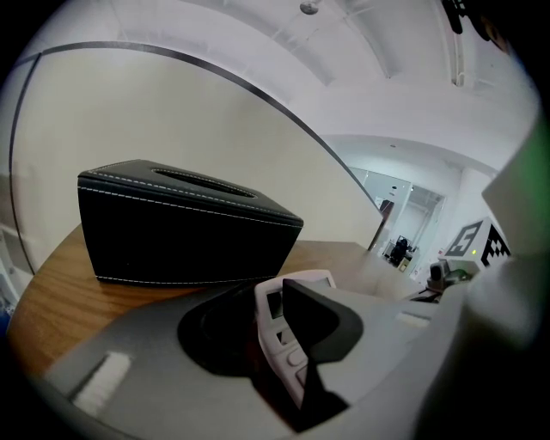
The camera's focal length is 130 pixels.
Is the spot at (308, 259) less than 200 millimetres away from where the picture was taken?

no

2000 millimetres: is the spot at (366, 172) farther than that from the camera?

yes

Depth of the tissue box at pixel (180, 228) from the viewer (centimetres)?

About 8 centimetres.

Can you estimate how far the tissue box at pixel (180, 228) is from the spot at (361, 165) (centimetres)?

approx 451 centimetres

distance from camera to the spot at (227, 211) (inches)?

The spot at (227, 211) sits about 4 inches away.

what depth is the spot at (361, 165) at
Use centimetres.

The spot at (361, 165) sits about 331 centimetres away.

